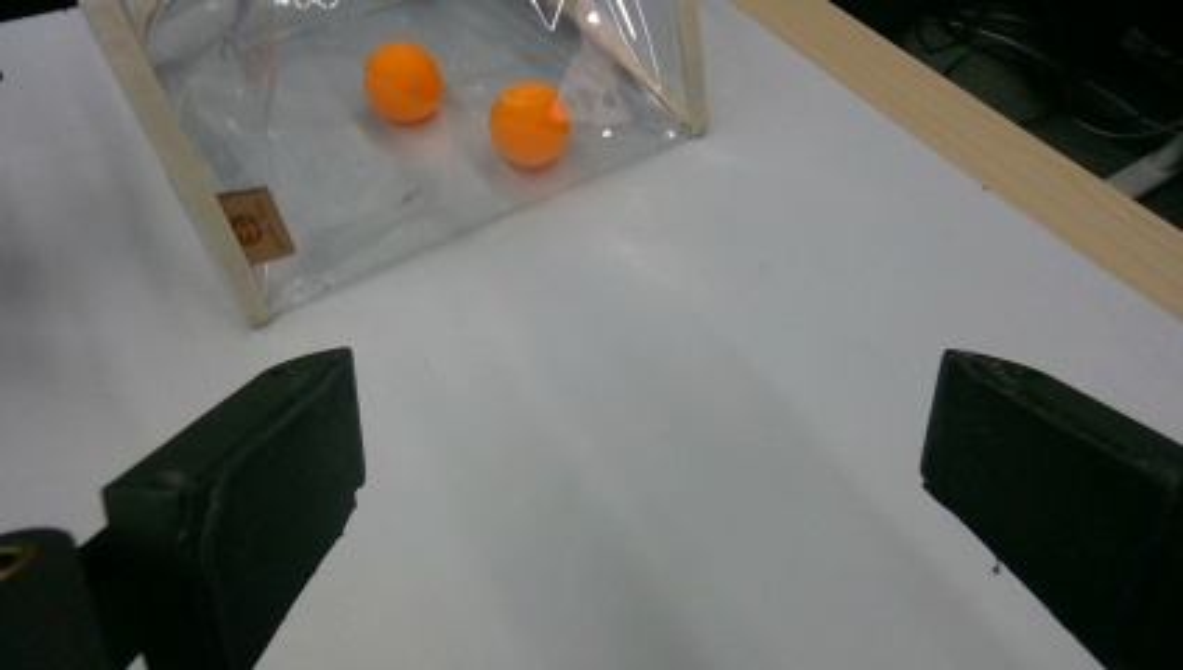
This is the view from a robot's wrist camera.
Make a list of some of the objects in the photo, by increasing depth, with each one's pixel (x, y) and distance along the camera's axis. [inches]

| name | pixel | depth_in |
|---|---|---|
| orange ball | [528, 121] | 11.2 |
| orange ball | [403, 85] | 12.3 |
| clear plastic box | [258, 113] | 12.9 |

